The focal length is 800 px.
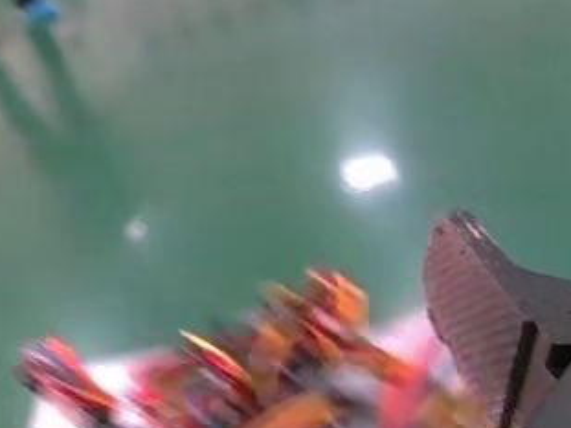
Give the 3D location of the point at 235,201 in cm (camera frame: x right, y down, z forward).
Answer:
(-15.3, -3.8, 237.9)

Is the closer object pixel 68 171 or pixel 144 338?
pixel 144 338

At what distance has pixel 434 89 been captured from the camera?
106.94 inches

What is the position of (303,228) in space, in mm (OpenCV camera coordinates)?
(39, 39, 2202)

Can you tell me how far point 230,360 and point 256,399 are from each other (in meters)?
0.023

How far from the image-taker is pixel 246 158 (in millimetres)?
2570

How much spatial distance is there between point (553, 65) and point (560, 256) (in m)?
0.973

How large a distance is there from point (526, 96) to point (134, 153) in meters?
1.245

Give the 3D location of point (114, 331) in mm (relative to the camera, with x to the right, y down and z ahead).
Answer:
(-431, 297, 1982)

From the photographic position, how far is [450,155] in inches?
93.06

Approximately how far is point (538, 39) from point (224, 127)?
1077mm

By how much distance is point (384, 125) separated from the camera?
2.579m

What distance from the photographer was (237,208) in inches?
92.72

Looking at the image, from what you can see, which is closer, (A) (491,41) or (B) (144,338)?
(B) (144,338)

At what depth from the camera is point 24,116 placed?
320.6 cm

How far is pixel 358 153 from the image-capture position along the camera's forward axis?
8.114 ft

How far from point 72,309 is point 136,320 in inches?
8.19

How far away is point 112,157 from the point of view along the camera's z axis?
2766mm

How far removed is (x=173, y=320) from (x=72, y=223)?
641 mm

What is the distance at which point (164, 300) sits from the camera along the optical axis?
2.056 m
